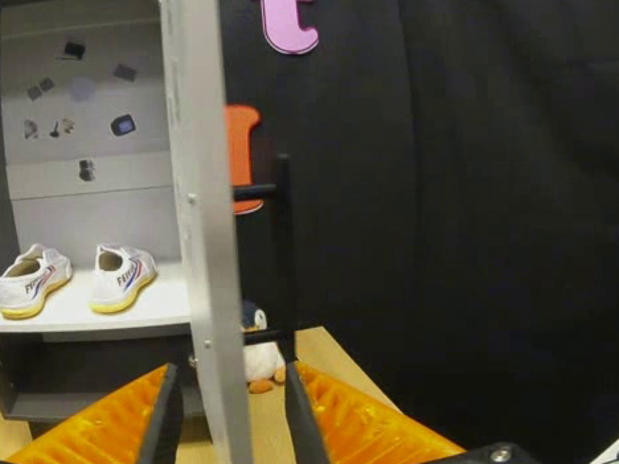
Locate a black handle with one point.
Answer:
(277, 218)

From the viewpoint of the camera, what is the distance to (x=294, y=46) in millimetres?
1087

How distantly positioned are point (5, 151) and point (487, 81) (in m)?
1.136

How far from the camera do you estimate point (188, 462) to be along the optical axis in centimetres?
58.6

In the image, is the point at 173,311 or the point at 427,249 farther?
the point at 427,249

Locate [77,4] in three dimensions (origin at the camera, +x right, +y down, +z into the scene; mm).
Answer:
(-444, -517, 655)

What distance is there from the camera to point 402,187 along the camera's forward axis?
128.4 centimetres

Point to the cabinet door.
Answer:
[193,93]

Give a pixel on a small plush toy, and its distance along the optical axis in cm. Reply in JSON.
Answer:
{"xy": [266, 361], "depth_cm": 78.7}

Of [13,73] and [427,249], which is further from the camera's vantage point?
[427,249]

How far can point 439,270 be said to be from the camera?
1.265 meters

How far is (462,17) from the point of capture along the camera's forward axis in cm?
99.9

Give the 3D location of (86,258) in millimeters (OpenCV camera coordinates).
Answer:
(-441, 70, 786)

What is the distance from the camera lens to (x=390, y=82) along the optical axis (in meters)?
1.201

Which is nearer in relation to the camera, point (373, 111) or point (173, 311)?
point (173, 311)

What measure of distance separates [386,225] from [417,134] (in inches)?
12.86

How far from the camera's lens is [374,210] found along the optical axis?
127.0 centimetres

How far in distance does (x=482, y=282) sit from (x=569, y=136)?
0.499m

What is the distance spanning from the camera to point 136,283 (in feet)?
2.086

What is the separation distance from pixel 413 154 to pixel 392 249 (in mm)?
335
